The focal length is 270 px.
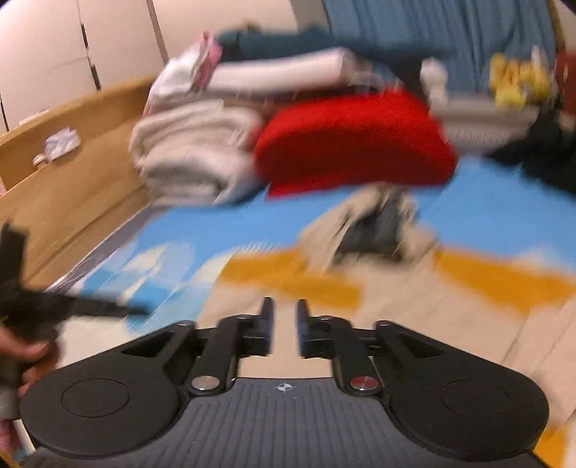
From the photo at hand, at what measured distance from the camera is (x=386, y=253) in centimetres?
44.4

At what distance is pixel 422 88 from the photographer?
674 mm

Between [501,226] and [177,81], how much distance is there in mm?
1092

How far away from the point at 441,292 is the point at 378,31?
1.736 m

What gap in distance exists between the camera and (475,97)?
106.1cm

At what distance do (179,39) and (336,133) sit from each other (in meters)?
1.254

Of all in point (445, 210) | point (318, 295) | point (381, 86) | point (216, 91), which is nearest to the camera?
point (318, 295)

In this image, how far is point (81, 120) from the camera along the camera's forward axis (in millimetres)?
786

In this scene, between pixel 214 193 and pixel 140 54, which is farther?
pixel 140 54

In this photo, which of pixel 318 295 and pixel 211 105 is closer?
pixel 318 295

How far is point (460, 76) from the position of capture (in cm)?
120.3

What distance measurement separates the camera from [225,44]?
781 millimetres

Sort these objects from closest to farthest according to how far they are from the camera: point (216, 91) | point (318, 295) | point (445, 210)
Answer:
1. point (318, 295)
2. point (445, 210)
3. point (216, 91)

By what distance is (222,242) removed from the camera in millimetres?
698

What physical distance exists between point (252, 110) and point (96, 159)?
69.3cm

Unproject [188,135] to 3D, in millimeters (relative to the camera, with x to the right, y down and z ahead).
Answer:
(-353, -383, 870)

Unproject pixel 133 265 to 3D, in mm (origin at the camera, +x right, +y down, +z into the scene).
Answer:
(-468, 72, 725)

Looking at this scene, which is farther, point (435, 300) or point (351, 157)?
point (351, 157)

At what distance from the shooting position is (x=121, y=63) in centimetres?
97.3

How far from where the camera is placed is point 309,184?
0.788m

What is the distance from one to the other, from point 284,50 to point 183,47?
852 mm

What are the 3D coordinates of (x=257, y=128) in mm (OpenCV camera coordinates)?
(-96, -366, 816)

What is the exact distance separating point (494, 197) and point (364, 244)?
1.359 feet
